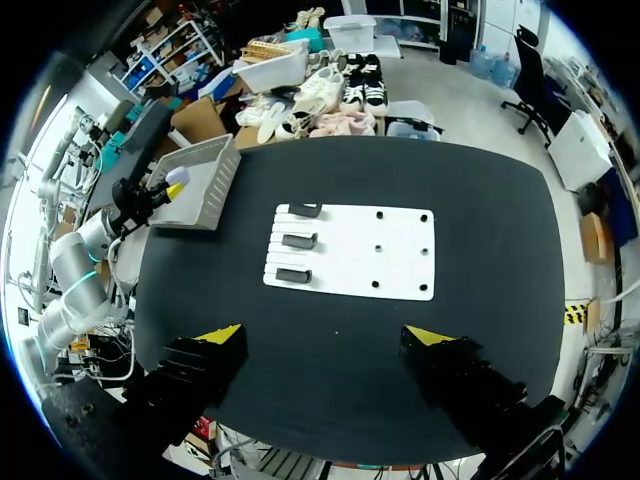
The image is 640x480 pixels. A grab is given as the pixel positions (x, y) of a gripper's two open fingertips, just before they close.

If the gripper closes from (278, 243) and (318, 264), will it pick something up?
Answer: No

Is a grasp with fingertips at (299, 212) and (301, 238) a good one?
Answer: No

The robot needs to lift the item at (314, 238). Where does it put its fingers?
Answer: [[302, 255], [304, 232]]

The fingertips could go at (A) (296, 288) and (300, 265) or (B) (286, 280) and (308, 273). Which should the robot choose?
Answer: A

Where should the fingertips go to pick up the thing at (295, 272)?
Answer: [[295, 288], [299, 265]]

